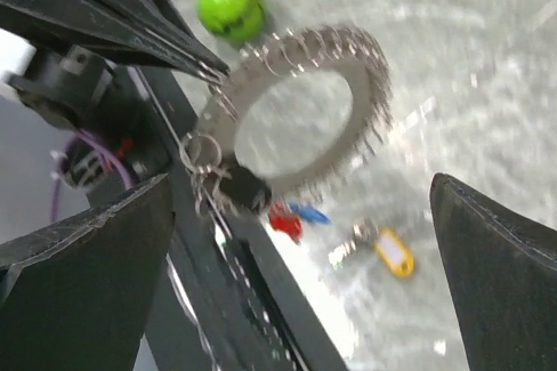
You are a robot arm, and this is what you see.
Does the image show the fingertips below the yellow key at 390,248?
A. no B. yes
A
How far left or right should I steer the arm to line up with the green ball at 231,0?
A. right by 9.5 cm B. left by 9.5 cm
B
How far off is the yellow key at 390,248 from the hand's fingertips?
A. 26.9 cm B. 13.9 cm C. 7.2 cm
A
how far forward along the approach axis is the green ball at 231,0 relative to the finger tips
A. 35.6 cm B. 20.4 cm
A
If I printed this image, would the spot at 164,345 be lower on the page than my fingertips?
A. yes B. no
A
